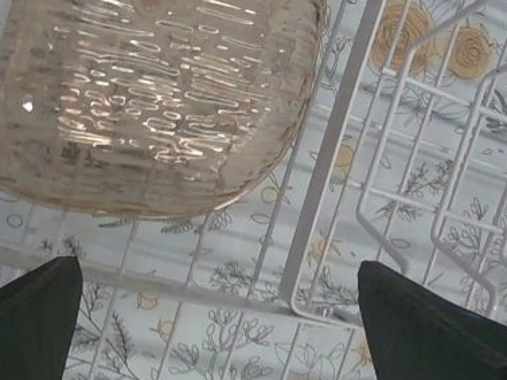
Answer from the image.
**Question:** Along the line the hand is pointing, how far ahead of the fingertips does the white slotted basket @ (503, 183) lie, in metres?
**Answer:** 0.116 metres

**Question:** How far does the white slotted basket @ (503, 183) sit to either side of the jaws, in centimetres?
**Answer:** right 15.7 centimetres

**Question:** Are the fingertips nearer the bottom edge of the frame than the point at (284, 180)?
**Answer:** yes

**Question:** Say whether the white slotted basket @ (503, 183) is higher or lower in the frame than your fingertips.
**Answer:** higher

